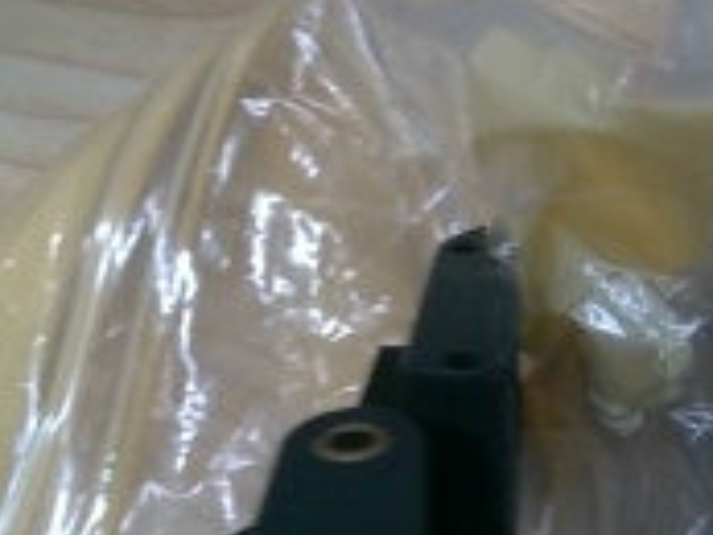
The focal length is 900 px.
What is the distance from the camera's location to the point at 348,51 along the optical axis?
12.4 cm

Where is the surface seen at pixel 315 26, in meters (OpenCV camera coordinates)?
(-0.005, -0.033, 0.128)

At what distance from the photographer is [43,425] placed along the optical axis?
0.103 m

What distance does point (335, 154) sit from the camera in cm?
11.4

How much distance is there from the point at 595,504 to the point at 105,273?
0.197 feet

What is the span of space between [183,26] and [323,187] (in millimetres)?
51

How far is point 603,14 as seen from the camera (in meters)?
0.128

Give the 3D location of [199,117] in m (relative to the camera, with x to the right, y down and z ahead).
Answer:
(-0.019, -0.019, 0.119)

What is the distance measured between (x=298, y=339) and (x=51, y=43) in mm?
77

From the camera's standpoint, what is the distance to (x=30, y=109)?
0.146 m

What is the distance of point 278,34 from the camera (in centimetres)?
12.7

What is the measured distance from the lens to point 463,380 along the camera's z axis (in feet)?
0.234

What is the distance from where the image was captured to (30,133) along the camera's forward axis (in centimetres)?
14.4

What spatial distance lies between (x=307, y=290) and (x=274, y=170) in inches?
0.70

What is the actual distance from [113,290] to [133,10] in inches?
2.44

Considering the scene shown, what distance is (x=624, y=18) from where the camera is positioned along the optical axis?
4.90 inches

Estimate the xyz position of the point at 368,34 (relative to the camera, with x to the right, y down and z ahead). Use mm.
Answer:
(2, -32, 126)
